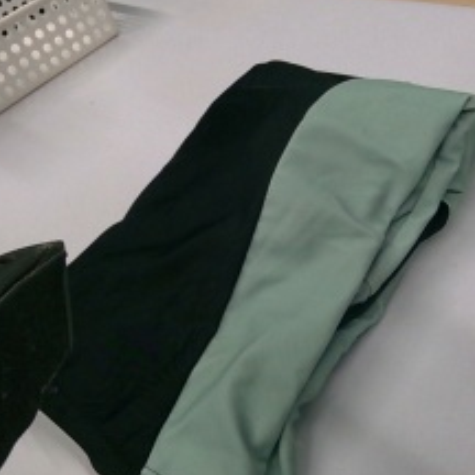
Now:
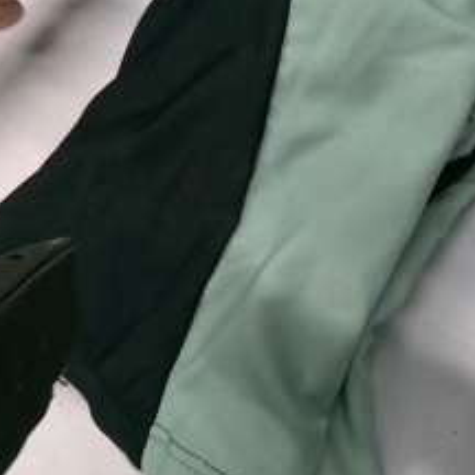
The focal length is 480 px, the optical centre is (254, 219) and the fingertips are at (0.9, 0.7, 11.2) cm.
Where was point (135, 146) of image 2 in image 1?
[147, 270]
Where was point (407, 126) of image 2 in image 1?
[328, 280]
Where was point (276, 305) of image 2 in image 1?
[239, 386]
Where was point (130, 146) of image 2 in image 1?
[143, 270]
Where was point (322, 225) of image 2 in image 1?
[272, 337]
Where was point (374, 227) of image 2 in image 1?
[304, 341]
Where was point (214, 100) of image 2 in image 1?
[209, 247]
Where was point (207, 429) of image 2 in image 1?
[186, 469]
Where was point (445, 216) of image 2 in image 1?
[347, 339]
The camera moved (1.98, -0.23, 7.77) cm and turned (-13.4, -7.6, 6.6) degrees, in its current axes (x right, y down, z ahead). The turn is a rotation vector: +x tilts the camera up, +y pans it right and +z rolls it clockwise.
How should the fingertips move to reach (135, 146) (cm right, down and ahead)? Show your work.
Match in image 1: (147, 270)
Lens distortion: small
Without the rotation = (147, 270) rotated by (13.4, 7.6, -6.6) degrees = (212, 166)
Shift in x = 212 - 135 = 77 px
Pixels from centre = 212 - 254 = -42 px
Depth = (focal length · move right - pixels from centre · move ahead) / shift = (480 · 1.98 - (-42) · 7.77) / 77 = (950.4 - (-326.34)) / 77 = 1276.74 / 77 = 16.6 cm
Right of the camera = (x - centre x) · depth / focal length = (135 - 254) · 16.6 / 480 = -4.1 cm
Down from the camera = (y - centre y) · depth / focal length = (146 - 219) · 16.6 / 480 = -2.5 cm
From the fingertips = (right, down, depth) - fingertips = (-4.1, -2.5, 16.6) - (0.9, 0.7, 11.2) = (-5.0, -3.2, 5.4) cm
Is that point where the fingertips would close? no
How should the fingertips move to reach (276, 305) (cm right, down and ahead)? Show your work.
Match in image 1: (239, 386)
Lens distortion: small
Without the rotation = (239, 386) rotated by (13.4, 7.6, -6.6) degrees = (314, 265)
Shift in y = 265 - 305 = -40 px
Pixels from centre = 265 - 219 = 46 px
Depth = (focal length · move down - pixels from centre · move ahead) / shift = (480 · (-0.23) - 46 · 7.77) / (-40) = (-110.4 - 357.42) / (-40) = -467.82 / (-40) = 11.7 cm
Right of the camera = (x - centre x) · depth / focal length = (276 - 254) · 11.7 / 480 = 0.5 cm
Down from the camera = (y - centre y) · depth / focal length = (305 - 219) · 11.7 / 480 = 2.1 cm
From the fingertips = (right, down, depth) - fingertips = (0.5, 2.1, 11.7) - (0.9, 0.7, 11.2) = (-0.4, 1.4, 0.5) cm
Is that point where the fingertips would close? maybe
